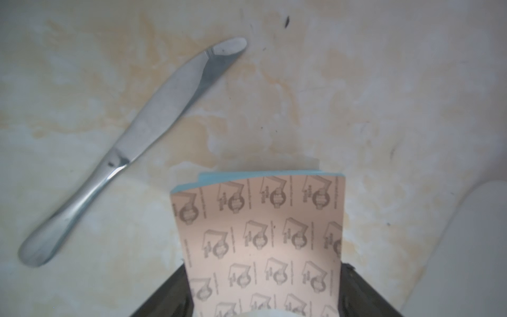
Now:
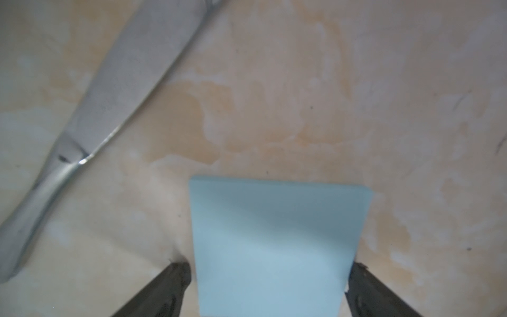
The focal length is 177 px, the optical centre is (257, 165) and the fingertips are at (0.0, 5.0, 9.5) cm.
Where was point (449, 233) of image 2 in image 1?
[373, 213]
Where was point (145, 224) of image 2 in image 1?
[161, 213]
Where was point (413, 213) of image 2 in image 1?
[348, 199]
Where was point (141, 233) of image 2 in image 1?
[158, 221]
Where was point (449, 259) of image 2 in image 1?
[377, 232]
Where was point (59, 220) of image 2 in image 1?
[95, 212]
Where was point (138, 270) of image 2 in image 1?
[152, 252]
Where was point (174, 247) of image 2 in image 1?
[183, 231]
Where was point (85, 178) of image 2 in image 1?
[121, 179]
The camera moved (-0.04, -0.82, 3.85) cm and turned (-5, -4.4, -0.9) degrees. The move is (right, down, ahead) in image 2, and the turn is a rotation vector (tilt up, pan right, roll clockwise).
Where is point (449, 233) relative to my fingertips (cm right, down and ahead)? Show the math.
Same point in image 1: (373, 213)
Lens distortion: small
With the camera's turn undone = (373, 213) rotated by (5, 4.4, 0.9) degrees = (390, 201)
Parallax in x = 390 - 449 = -59 px
Pixels from centre = 390 - 257 = 133 px
Depth = (focal length · move right - pixels from centre · move ahead) / parallax = (177 · (-0.04) - 133 · 3.85) / (-59) = (-7.08 - 512.05) / (-59) = -519.13 / (-59) = 8.8 cm
Right of the camera ≈ 9.6 cm
Down from the camera ≈ 3.2 cm
Offset = (right, down, depth) - fingertips = (9.6, 3.2, 8.8) - (0.0, 5.0, 9.5) = (9.6, -1.8, -0.7) cm
Between the fingers? no
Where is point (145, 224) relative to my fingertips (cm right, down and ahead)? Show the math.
Same point in image 1: (161, 213)
Lens distortion: small
With the camera's turn undone = (161, 213) rotated by (5, 4.4, 0.9) degrees = (179, 194)
Parallax in x = 179 - 145 = 34 px
Pixels from centre = 179 - 257 = -78 px
Depth = (focal length · move right - pixels from centre · move ahead) / parallax = (177 · (-0.04) - (-78) · 3.85) / 34 = (-7.08 - (-300.3)) / 34 = 293.22 / 34 = 8.6 cm
Right of the camera ≈ -5.5 cm
Down from the camera ≈ 2.7 cm
Offset = (right, down, depth) - fingertips = (-5.5, 2.7, 8.6) - (0.0, 5.0, 9.5) = (-5.5, -2.3, -0.9) cm
Between the fingers? no
